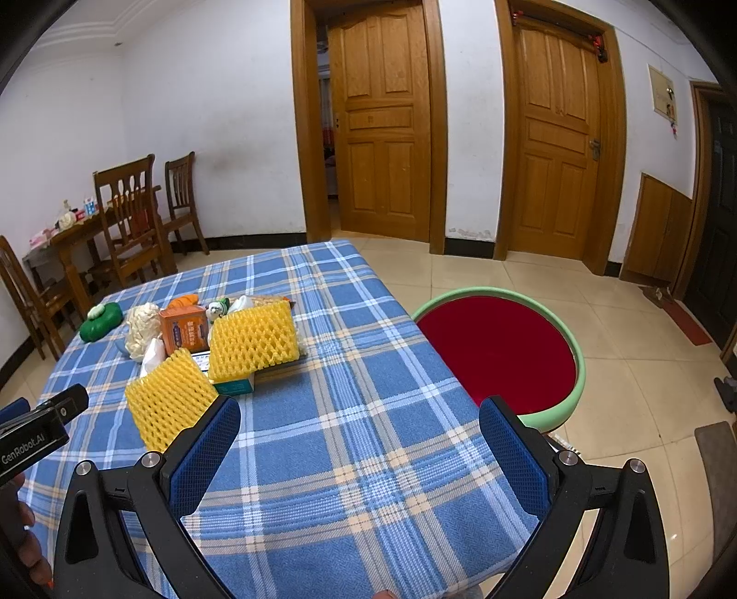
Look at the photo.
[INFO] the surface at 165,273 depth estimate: 1.473 m
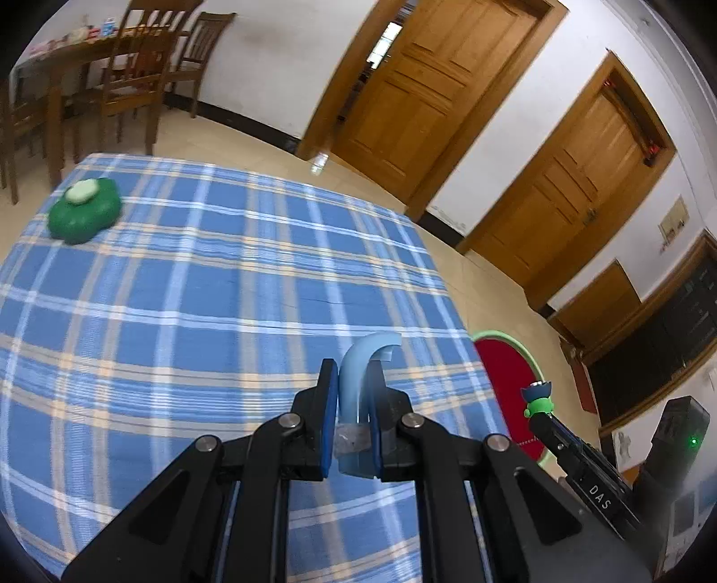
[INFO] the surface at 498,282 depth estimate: 1.955 m
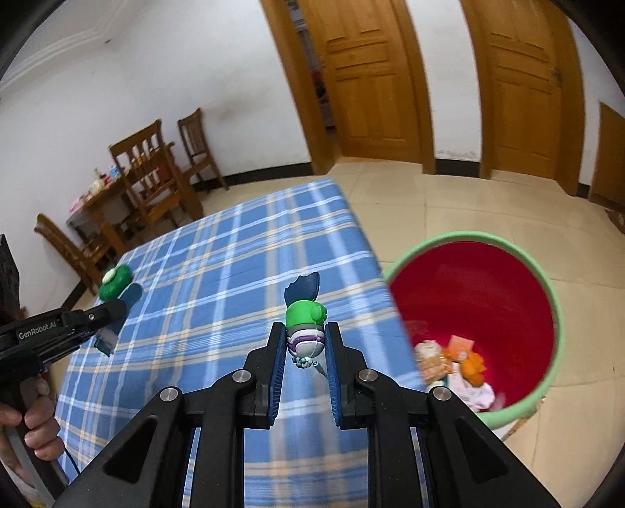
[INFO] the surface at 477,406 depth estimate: 0.267 m
